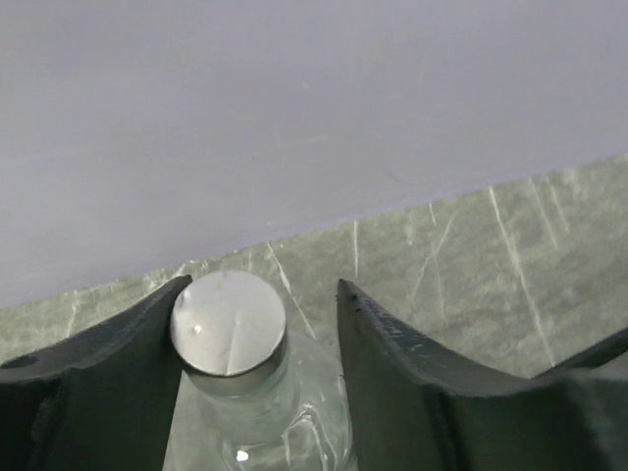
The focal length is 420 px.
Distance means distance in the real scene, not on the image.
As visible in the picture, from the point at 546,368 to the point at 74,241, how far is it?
0.408 meters

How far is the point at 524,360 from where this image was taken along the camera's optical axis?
34.9cm

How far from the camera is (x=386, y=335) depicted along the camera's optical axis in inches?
3.77

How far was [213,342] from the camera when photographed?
111mm

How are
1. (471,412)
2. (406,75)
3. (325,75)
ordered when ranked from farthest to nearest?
(406,75) → (325,75) → (471,412)

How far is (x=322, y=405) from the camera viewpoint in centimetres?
33.0

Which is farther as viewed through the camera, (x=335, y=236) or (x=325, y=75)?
(x=335, y=236)

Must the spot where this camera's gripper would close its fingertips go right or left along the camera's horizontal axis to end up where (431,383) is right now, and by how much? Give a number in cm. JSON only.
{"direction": "right", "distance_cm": 3.5}

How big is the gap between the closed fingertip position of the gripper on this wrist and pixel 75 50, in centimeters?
20.8

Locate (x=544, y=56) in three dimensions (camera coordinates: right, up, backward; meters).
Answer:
(0.185, 0.145, -0.355)

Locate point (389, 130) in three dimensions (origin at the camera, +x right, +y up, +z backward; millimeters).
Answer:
(64, 90, -369)

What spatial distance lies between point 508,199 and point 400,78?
19.9cm

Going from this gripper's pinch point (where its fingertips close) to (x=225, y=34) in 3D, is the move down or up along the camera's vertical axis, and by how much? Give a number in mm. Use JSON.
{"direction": "up", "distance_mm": 147}

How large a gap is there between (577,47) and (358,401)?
1.227ft

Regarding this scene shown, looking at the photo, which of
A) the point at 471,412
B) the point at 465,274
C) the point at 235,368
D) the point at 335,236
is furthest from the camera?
the point at 335,236

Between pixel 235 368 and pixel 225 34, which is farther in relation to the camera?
pixel 225 34

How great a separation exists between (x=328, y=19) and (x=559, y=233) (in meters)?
0.305

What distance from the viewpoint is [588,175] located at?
471 mm

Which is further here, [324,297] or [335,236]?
[335,236]

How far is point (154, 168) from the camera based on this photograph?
32.8cm

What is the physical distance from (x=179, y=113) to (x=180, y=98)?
12 mm

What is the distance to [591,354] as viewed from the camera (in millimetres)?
199

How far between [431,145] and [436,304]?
14.4cm

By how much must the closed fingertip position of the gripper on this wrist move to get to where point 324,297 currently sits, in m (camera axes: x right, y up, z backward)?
(0.026, -0.038, -0.239)

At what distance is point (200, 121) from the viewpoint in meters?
0.309

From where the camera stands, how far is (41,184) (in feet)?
1.014

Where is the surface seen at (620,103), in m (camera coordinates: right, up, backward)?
(0.293, 0.126, -0.425)
